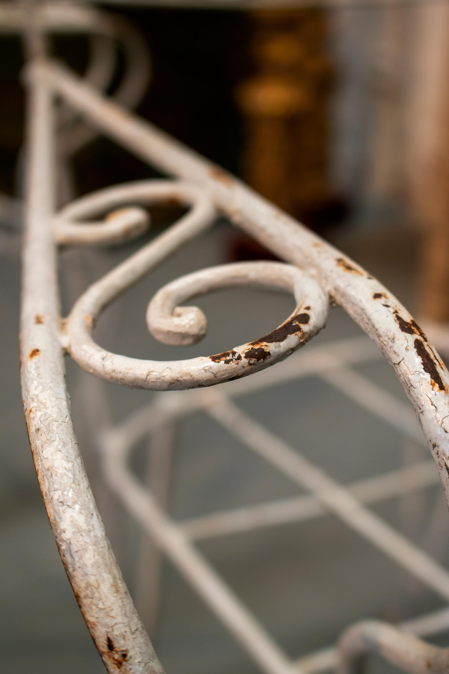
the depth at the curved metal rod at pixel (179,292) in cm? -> 33.7 cm
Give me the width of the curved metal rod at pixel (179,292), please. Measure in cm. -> 7.3 cm
